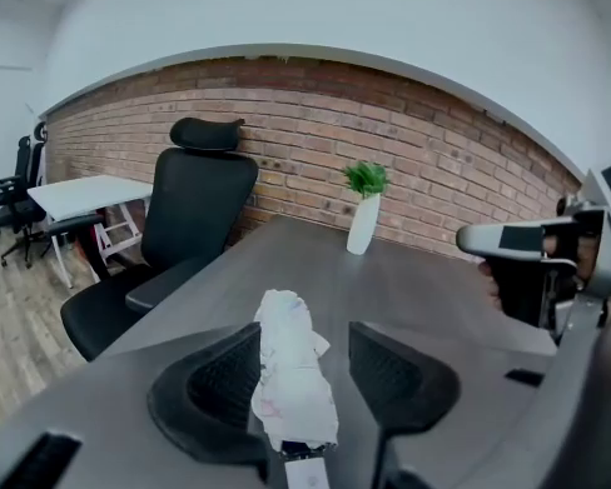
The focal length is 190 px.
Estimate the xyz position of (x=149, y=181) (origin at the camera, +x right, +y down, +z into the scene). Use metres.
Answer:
(-0.930, -0.360, 0.901)

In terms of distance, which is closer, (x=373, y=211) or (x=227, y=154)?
(x=373, y=211)

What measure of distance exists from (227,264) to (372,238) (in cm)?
60.3

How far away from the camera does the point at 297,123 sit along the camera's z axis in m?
0.69

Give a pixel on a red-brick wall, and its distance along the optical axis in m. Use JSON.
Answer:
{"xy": [279, 123], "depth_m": 0.696}

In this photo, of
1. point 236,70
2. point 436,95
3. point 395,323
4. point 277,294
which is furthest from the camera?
point 236,70

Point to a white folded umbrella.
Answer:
(291,382)

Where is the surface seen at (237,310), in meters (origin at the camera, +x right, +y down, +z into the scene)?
(-0.114, 0.113, 0.301)

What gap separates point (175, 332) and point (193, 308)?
5.3 cm

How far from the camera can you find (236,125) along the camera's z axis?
607 mm

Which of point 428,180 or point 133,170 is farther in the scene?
point 133,170

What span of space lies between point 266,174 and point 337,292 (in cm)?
61.0

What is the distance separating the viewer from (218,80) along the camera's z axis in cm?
65.1

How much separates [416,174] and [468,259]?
51.8cm

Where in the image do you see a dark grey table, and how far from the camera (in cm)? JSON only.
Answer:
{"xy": [437, 285], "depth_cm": 51.1}

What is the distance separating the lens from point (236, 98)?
26.62 inches

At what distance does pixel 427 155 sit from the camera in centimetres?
64.6

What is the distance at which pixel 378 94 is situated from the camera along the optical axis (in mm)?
590

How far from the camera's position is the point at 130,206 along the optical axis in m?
0.79

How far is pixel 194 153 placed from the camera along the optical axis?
0.69 metres
